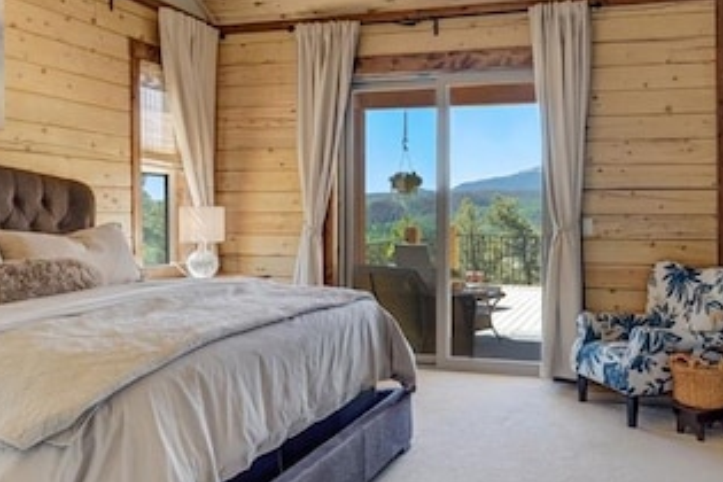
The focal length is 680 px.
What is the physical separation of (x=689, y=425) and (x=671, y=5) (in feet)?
9.18

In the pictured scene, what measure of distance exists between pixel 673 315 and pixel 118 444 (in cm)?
345

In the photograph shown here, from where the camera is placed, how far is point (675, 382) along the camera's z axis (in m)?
3.57

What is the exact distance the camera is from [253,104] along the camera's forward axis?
5.68m

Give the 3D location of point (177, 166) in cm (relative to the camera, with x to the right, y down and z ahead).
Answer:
(-140, -59, 550)

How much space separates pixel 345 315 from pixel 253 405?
899 mm

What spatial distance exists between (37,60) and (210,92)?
1550mm

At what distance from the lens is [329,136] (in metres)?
5.33

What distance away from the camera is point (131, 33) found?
16.3 feet

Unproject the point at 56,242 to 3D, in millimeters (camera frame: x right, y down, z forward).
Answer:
(-1511, -1, 3634)

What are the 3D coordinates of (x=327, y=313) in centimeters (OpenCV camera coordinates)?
(-13, 30, 290)

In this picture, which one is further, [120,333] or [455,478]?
[455,478]

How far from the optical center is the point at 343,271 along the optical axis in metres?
5.53

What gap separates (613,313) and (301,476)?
117 inches

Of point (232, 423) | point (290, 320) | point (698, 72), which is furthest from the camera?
point (698, 72)

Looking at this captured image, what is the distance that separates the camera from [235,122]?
5.75 m

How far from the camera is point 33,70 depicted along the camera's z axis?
4.22 metres

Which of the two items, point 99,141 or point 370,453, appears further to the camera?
point 99,141

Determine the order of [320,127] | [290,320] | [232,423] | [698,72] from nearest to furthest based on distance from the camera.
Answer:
[232,423], [290,320], [698,72], [320,127]

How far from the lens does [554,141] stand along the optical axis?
184 inches

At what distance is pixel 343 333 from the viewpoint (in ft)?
9.61

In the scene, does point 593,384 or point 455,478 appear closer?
point 455,478

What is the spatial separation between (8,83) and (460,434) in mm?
3192
